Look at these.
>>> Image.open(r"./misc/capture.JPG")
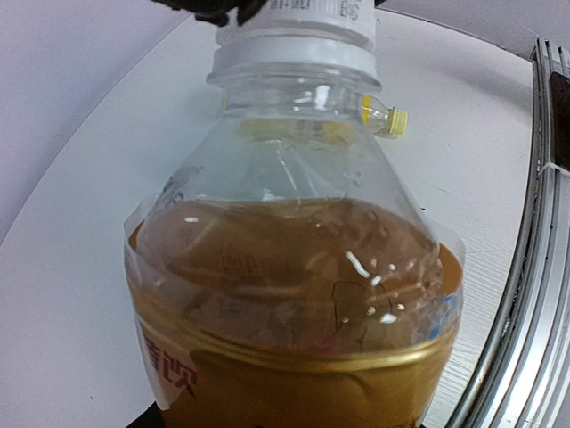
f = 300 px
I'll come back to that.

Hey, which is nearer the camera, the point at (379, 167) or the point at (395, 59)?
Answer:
point at (379, 167)
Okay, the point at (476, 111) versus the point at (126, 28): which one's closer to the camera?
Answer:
point at (476, 111)
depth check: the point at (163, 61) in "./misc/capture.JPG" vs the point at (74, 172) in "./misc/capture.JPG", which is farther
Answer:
point at (163, 61) in "./misc/capture.JPG"
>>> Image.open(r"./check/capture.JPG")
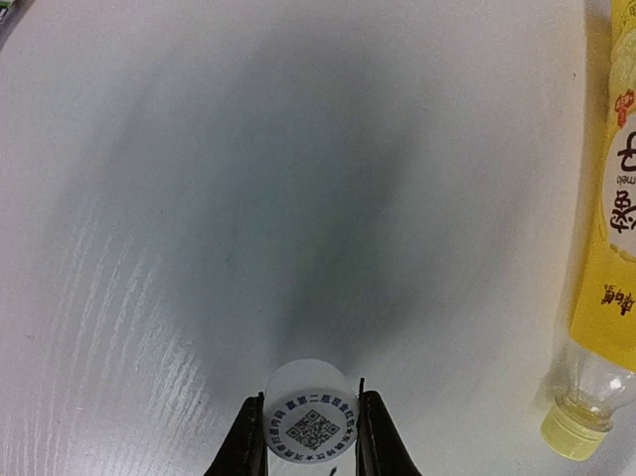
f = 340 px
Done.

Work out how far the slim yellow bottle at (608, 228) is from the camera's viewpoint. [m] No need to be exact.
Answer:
0.09
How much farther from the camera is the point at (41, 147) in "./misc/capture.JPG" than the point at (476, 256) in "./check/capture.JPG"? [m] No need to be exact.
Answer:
0.35
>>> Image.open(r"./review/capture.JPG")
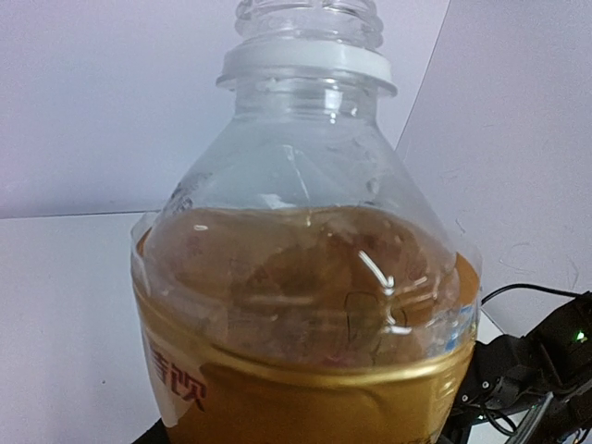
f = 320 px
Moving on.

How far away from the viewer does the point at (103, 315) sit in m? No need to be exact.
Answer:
0.39
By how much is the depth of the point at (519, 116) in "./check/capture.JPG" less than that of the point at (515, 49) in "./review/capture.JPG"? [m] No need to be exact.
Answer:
0.44
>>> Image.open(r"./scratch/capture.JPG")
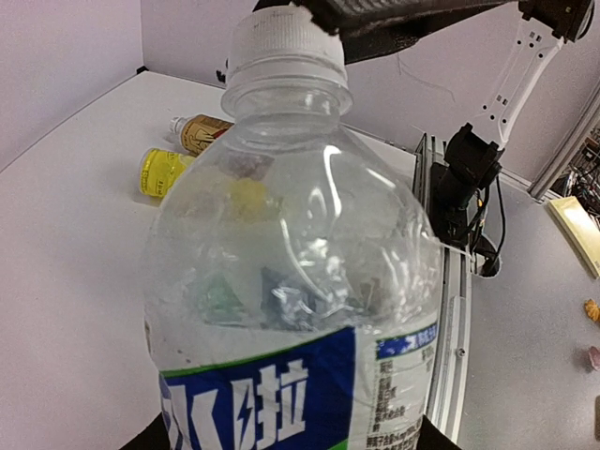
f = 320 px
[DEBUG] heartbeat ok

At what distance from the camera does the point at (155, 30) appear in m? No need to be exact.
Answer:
0.67
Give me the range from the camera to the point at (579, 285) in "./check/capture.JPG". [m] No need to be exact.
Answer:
0.11
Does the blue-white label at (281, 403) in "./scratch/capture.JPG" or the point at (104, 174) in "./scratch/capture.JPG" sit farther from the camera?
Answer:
point at (104, 174) in "./scratch/capture.JPG"
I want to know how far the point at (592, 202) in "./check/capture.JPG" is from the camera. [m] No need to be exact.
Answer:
0.11
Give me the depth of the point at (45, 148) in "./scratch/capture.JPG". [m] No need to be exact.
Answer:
0.48
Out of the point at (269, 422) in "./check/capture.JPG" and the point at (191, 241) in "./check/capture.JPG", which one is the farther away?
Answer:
point at (191, 241) in "./check/capture.JPG"
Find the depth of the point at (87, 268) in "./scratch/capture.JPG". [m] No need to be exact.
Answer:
0.35
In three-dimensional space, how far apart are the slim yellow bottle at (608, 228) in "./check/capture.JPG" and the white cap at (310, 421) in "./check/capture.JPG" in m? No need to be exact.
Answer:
0.12
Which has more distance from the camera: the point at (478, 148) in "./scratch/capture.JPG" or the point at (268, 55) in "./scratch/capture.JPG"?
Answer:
point at (478, 148) in "./scratch/capture.JPG"
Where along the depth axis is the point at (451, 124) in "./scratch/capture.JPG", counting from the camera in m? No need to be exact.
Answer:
0.60
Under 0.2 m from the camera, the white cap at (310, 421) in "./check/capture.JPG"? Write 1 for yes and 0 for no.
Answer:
1
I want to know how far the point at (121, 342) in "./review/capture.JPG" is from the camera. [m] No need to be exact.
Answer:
0.37
